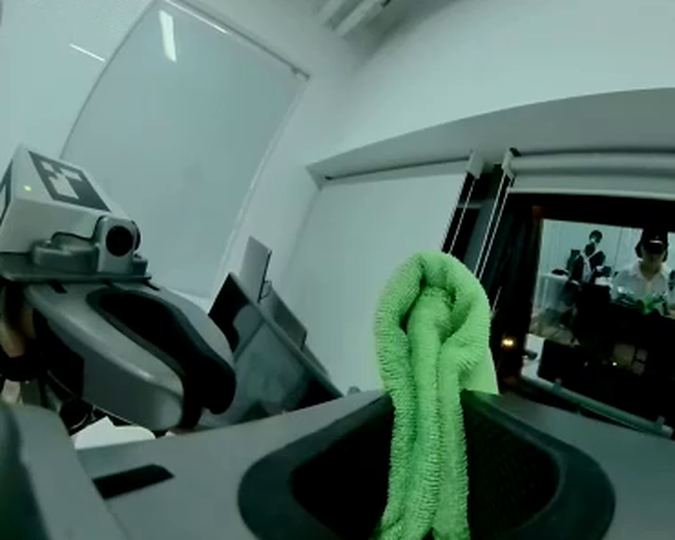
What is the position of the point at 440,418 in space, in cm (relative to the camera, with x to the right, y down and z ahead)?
(3.3, 5.3, 8.6)

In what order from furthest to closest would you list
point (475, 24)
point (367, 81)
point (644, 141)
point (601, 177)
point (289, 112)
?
1. point (289, 112)
2. point (367, 81)
3. point (475, 24)
4. point (601, 177)
5. point (644, 141)

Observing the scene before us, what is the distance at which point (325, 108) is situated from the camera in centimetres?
184.8

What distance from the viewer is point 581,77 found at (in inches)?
14.05

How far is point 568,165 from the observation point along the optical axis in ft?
1.67

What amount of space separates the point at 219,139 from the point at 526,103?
1738mm

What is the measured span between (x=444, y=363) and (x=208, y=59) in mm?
2185

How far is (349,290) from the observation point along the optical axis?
46.98 inches

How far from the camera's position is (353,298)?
1156mm

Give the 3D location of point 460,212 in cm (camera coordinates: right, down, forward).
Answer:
(38.8, -18.9, 81.3)

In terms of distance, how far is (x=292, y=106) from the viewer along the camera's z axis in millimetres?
1779

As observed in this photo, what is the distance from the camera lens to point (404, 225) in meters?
1.01

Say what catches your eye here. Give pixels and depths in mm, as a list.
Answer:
- cloth (431,400): 87 mm

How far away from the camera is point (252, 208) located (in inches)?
72.09

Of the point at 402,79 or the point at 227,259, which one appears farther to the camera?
the point at 227,259

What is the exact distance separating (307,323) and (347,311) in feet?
1.21

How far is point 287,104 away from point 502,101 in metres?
1.59

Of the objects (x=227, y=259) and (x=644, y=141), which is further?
(x=227, y=259)
